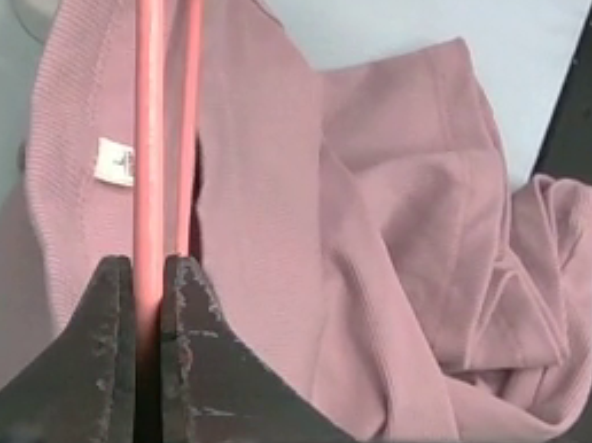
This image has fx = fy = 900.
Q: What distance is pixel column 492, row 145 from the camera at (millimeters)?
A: The depth is 404mm.
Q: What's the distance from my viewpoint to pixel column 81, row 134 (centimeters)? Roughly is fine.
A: It's about 22cm away.
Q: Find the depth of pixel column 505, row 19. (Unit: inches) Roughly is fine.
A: 18in or so.
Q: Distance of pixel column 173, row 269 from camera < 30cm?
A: Yes
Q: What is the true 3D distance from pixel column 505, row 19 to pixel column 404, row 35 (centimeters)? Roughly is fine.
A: About 5cm.
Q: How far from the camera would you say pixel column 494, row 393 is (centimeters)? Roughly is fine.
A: Approximately 37cm.
